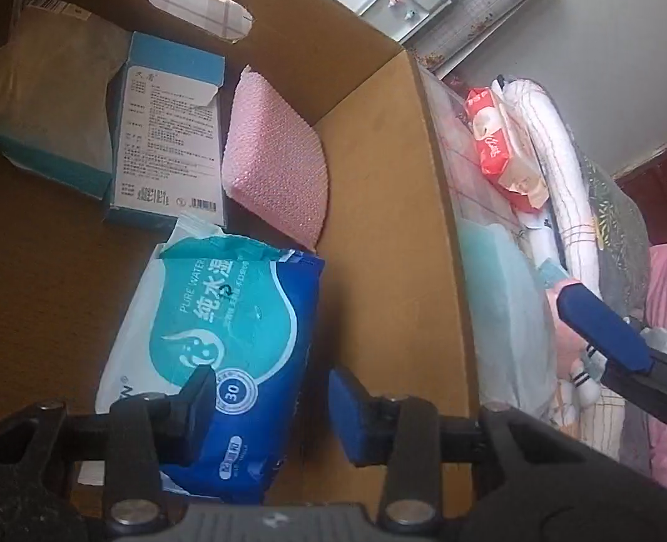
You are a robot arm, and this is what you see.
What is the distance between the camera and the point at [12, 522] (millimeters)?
47 mm
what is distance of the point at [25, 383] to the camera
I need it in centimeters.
17.7 cm
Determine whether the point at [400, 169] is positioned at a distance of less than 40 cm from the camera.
yes
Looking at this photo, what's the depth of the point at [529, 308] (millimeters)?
289 mm
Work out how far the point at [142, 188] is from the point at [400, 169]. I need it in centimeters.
14.9 cm
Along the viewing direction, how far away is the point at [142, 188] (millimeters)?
235 mm
